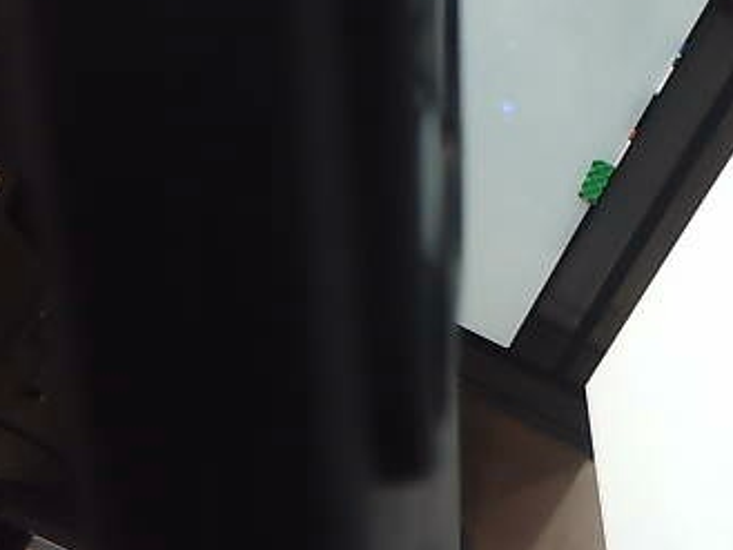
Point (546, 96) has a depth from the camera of 237cm.
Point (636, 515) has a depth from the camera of 61cm.
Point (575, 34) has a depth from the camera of 234cm.
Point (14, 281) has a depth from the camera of 304cm.
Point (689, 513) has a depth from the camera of 54cm.
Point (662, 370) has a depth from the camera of 68cm.
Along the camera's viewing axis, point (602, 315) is 255cm out.
